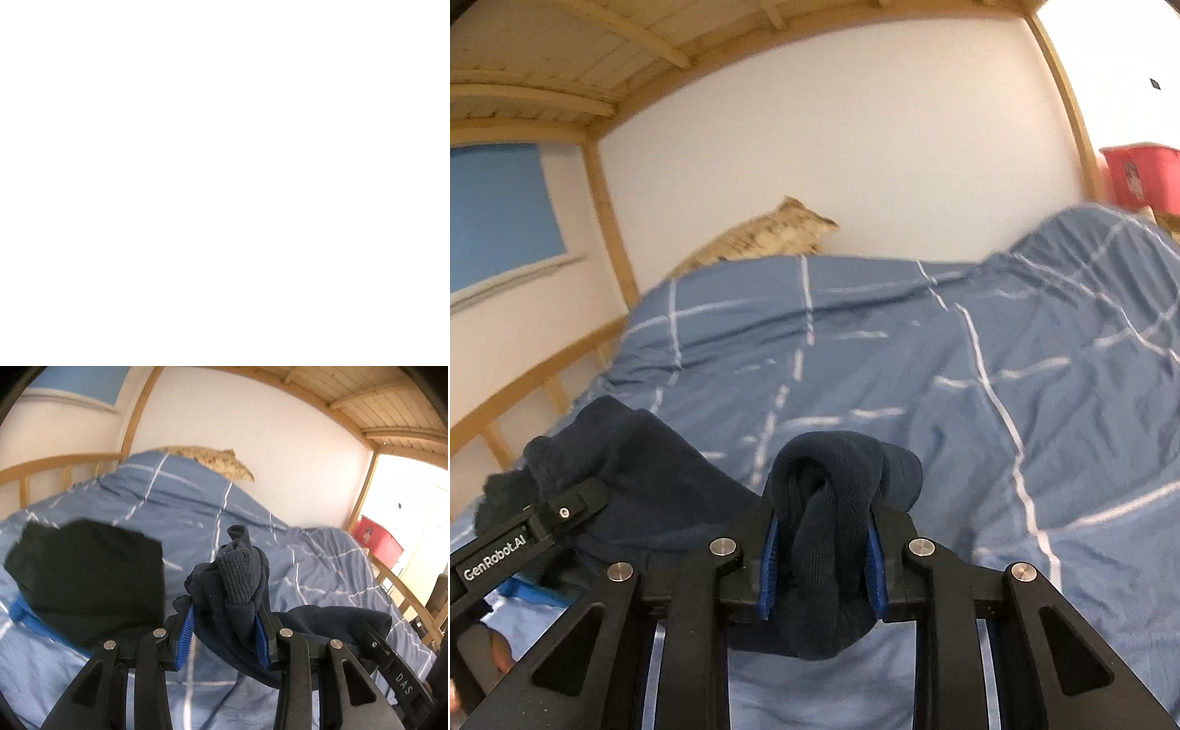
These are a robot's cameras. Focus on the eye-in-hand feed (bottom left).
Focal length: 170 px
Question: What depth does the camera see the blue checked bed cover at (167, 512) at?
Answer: Its depth is about 0.623 meters.

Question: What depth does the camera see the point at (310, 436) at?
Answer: Its depth is about 0.903 meters.

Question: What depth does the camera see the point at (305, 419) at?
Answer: Its depth is about 0.844 meters.

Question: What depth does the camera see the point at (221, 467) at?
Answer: Its depth is about 0.758 meters.

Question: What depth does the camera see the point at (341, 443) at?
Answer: Its depth is about 0.889 meters.

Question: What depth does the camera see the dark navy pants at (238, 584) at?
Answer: Its depth is about 0.098 meters.

